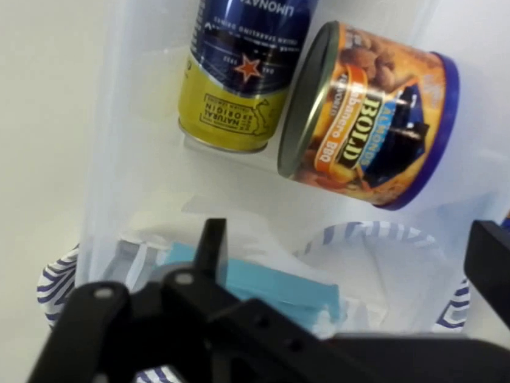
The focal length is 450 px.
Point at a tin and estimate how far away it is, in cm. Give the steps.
Location: (373, 103)
Opposite edges: (346, 194), (394, 42)
Apparent size = √((394 - 346)² + (194 - 42)²) = 159 px
Actual size ≈ 7.6 cm
Distance from the camera = focal length · actual size / apparent size = 450 · 7.6 / 159 = 21.5 cm
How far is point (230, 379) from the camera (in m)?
0.10
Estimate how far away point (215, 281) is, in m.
0.12
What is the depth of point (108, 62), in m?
0.28
